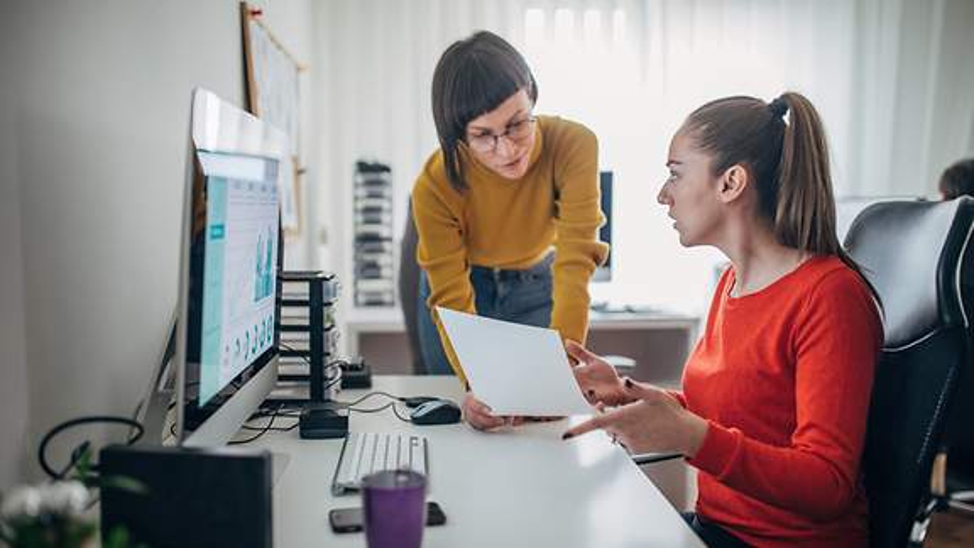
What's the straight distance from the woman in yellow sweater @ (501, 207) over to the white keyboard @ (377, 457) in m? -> around 0.82 m
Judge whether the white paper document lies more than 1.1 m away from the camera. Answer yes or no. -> yes
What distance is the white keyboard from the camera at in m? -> around 1.60 m
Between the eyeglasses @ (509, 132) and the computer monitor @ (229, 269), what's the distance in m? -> around 0.74 m
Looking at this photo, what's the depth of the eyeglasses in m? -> around 1.99 m
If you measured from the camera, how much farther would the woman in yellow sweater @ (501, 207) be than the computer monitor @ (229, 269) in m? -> around 0.86 m
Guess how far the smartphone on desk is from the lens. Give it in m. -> around 1.37 m
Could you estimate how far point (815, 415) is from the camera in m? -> around 1.50 m
